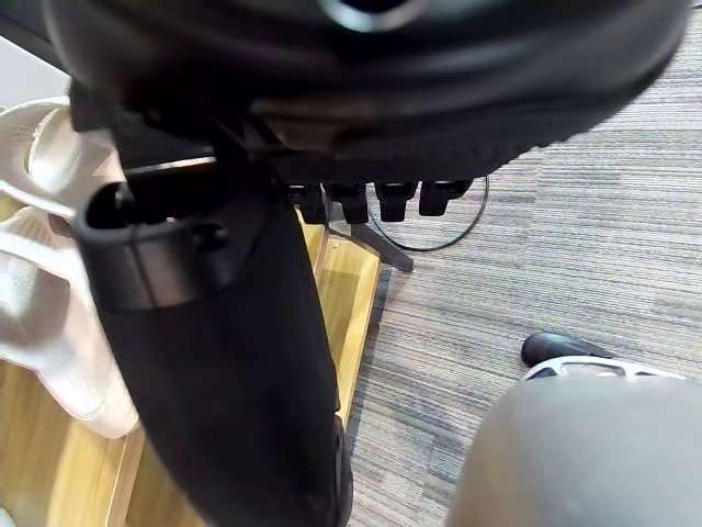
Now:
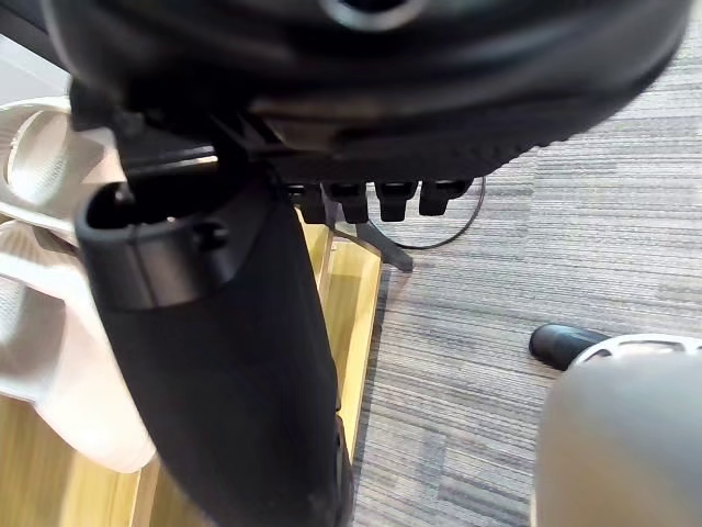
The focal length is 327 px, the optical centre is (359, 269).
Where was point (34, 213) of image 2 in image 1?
[48, 201]
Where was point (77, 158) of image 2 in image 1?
[90, 152]
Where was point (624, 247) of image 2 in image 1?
[623, 259]
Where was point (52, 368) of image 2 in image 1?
[56, 342]
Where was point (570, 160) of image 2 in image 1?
[575, 170]
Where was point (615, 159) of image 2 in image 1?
[620, 170]
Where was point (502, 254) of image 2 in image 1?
[501, 260]
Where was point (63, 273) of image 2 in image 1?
[70, 257]
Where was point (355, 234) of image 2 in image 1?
[349, 233]
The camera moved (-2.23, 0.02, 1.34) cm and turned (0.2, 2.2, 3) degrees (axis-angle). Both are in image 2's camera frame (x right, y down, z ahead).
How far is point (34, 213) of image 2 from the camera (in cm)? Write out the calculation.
Match in image 1: (48, 201)
Lens distortion: small
Corrected for the turn = (48, 201) rotated by (-0.2, -2.2, -3) degrees = (20, 217)
Shift in x = 20 - 34 = -14 px
Pixels from centre = 20 - 359 = -339 px
Depth = (focal length * move right - pixels from centre * move ahead) / shift = (327 * (-2.23) - (-339) * 1.34) / (-14) = (-729.21 - (-454.26)) / (-14) = -274.95 / (-14) = 19.6 cm
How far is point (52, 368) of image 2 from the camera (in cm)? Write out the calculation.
Match in image 1: (56, 342)
Lens distortion: small
Corrected for the turn = (56, 342) rotated by (-0.2, -2.2, -3) degrees = (36, 363)
Shift in x = 36 - 52 = -16 px
Pixels from centre = 36 - 359 = -323 px
Depth = (focal length * move right - pixels from centre * move ahead) / shift = (327 * (-2.23) - (-323) * 1.34) / (-16) = (-729.21 - (-432.82)) / (-16) = -296.39 / (-16) = 18.5 cm
